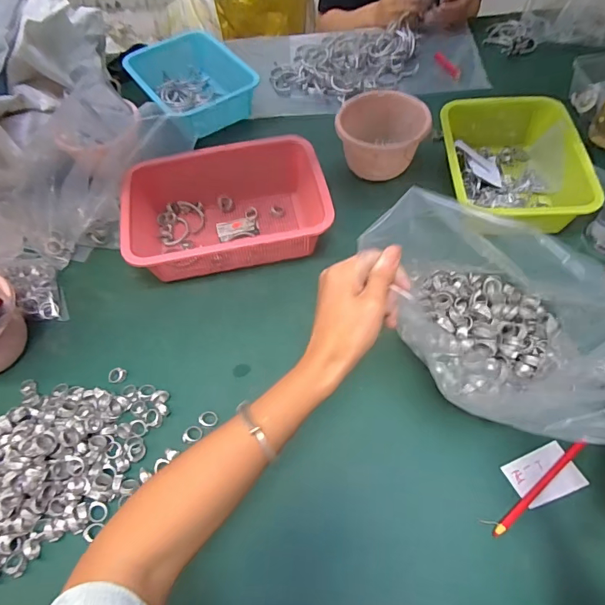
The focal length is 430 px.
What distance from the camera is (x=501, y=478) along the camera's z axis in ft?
1.506

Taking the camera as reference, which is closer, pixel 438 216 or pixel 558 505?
pixel 438 216

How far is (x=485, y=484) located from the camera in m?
0.450

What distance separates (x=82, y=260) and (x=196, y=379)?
0.305 meters

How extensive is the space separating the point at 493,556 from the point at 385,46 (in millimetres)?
982

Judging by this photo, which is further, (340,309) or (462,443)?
(462,443)

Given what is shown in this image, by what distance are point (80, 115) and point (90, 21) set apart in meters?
0.312

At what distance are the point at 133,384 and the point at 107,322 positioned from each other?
12.8cm

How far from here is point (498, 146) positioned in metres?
0.803

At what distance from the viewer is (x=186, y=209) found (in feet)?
2.408

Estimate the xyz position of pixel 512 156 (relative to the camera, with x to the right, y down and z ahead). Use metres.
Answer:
(0.358, -0.241, 0.786)

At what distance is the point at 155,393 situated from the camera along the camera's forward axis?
0.536 meters

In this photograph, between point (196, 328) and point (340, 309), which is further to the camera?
point (196, 328)

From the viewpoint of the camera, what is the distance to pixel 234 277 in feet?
2.253

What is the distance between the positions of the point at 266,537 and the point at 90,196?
58.0 centimetres

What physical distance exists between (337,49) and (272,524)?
956 millimetres

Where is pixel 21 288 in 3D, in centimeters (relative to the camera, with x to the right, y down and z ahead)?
(-42.0, -1.6, 62.8)

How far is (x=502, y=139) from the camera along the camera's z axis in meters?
0.801

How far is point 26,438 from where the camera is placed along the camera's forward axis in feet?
1.513

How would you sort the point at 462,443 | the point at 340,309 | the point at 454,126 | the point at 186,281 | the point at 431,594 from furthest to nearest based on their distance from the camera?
the point at 454,126, the point at 186,281, the point at 462,443, the point at 431,594, the point at 340,309

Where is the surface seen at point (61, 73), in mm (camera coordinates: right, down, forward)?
(-442, -408, 824)

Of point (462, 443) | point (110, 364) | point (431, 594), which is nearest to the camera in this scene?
point (431, 594)

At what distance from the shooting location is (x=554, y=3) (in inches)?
39.37
